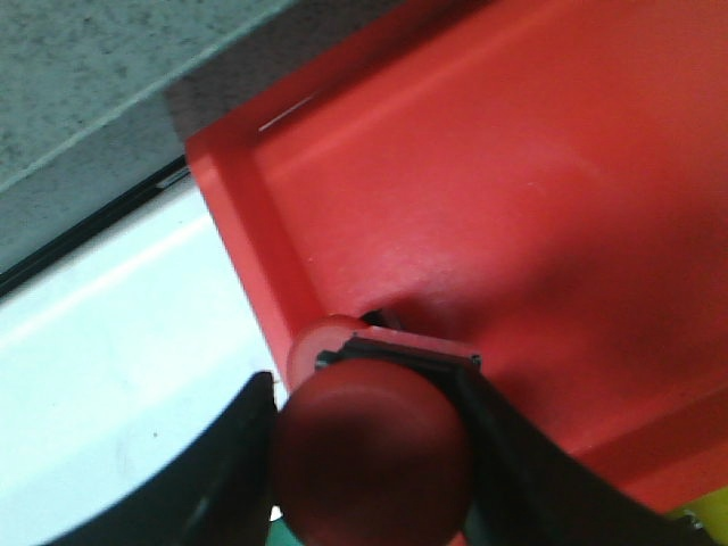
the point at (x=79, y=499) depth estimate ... 31.6 centimeters
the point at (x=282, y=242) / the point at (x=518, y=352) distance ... 12.7 centimeters
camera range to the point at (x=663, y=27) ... 25.5 centimeters
